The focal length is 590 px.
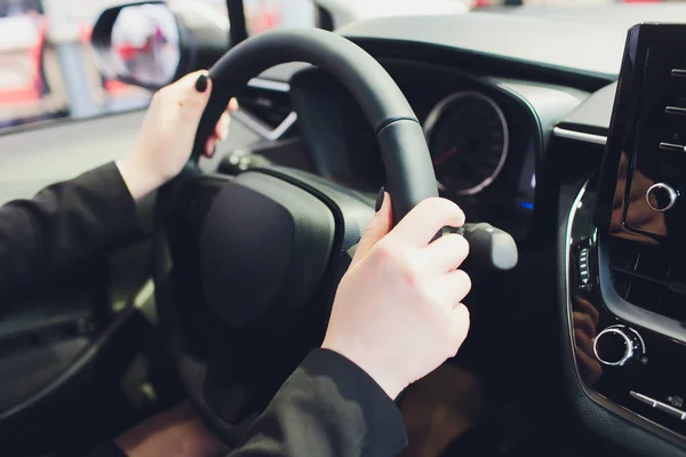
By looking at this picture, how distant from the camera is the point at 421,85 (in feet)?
3.07

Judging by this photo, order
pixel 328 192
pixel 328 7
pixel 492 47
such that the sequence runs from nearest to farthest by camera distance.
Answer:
pixel 328 192 < pixel 492 47 < pixel 328 7

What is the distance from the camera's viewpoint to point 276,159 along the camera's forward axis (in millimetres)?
1060

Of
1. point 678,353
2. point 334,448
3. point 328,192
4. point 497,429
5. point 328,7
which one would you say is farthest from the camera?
point 328,7

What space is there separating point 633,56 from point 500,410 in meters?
0.63

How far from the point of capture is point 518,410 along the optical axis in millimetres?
944

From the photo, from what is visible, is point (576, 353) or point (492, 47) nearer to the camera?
point (576, 353)

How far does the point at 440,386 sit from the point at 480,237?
0.66 m

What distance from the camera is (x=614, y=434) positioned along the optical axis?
23.4 inches

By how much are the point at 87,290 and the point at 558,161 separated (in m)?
0.71

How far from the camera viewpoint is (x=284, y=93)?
1080mm

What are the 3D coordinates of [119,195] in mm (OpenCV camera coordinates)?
(-281, -41, 742)

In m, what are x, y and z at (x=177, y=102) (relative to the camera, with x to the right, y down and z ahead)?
(-0.21, -0.16, 0.74)

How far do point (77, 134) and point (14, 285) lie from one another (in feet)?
1.47

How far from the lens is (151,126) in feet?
2.52

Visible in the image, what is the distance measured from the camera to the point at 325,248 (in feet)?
2.03

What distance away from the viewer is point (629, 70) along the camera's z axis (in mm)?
530

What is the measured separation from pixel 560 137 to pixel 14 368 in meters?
0.79

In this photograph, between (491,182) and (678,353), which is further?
(491,182)

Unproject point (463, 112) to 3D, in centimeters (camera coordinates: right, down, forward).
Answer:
(18, -17, 88)

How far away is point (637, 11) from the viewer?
104 centimetres

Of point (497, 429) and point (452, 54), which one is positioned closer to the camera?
point (452, 54)

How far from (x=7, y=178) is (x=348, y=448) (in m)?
0.78
